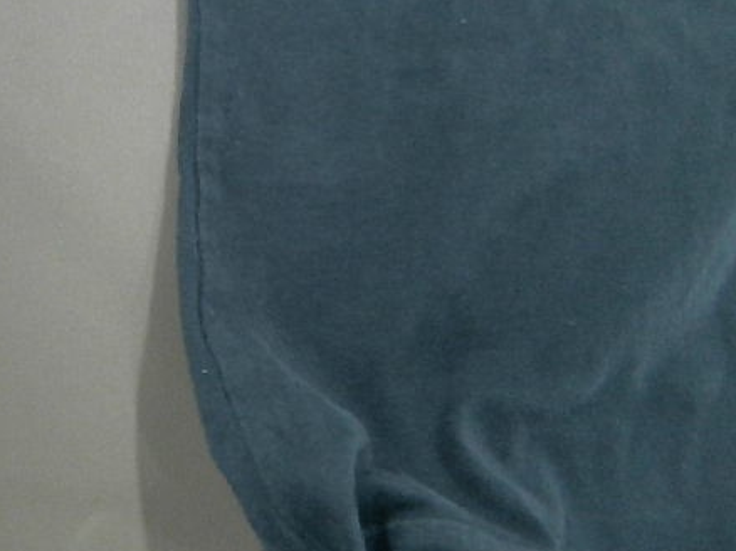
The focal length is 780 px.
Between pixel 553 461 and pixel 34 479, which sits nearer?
pixel 34 479

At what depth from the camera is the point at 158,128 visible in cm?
18.7

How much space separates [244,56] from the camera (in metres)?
0.194

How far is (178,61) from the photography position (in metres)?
0.190

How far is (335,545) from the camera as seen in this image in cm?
18.3

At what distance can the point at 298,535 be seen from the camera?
0.601ft

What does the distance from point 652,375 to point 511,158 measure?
0.068 metres

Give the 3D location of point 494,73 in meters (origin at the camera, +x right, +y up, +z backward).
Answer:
(0.034, 0.055, -0.212)

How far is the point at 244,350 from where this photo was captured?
186 mm

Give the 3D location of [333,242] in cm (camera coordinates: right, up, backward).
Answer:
(-0.9, 0.8, -19.5)

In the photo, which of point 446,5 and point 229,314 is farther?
point 446,5

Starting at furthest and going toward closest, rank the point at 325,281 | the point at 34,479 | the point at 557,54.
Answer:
the point at 557,54
the point at 325,281
the point at 34,479

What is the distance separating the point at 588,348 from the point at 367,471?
67 mm

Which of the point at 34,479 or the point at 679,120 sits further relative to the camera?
the point at 679,120

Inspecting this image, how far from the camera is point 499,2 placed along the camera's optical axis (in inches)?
8.46

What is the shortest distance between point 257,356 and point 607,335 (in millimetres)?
92

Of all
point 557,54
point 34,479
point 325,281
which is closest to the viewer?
point 34,479

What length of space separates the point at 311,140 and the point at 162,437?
0.265ft

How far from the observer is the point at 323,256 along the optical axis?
19.4 centimetres

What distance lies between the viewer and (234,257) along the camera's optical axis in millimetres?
188

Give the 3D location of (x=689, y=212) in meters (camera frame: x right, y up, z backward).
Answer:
(0.089, 0.018, -0.223)

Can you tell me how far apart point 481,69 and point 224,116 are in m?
0.071

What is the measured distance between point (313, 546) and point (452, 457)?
0.131ft
